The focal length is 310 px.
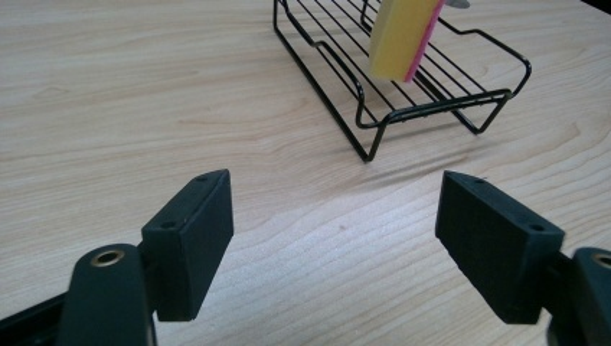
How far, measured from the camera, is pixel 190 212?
0.231ft

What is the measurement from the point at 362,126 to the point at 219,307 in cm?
12.3

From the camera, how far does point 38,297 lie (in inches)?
5.45

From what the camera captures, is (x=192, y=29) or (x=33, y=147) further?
(x=192, y=29)

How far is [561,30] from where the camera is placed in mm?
414

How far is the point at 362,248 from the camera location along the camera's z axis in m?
0.175

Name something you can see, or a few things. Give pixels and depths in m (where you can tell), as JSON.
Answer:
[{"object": "sponge", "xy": [402, 35], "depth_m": 0.196}, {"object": "rack", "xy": [375, 118]}]

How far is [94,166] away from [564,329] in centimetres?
22.0

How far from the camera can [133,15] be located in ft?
0.988

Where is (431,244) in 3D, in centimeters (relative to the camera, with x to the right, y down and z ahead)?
(7.5, 4.2, 18.3)

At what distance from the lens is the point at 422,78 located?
289 millimetres

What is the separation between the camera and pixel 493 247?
74mm

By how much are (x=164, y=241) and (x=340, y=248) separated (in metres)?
0.123

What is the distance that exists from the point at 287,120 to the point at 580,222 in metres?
0.212

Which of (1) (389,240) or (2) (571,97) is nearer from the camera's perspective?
(1) (389,240)

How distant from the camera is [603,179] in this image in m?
0.237

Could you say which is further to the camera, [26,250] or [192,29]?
[192,29]

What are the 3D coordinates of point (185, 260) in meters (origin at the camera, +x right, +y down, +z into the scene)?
(-0.025, 0.018, 0.065)
